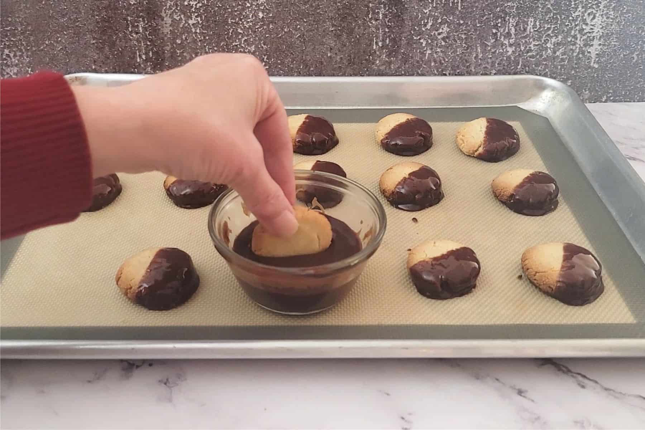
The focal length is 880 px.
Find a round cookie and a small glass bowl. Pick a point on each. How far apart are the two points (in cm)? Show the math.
Round cookie: at (158, 278), depth ≈ 52.0 cm
Small glass bowl: at (302, 278), depth ≈ 48.4 cm
Difference in the image plane ≈ 8.6 cm
Depth difference = 52.0 - 48.4 = 3.6 cm
Straight-line distance = √(difference in the image plane² + depth difference²) = √(8.6² + 3.6²) = 9.3 cm
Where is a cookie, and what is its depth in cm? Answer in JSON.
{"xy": [564, 272], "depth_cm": 53.0}
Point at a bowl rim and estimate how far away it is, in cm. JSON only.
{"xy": [306, 269], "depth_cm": 48.0}
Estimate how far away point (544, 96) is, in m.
0.709
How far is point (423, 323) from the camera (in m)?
0.518
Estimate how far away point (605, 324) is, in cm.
51.8
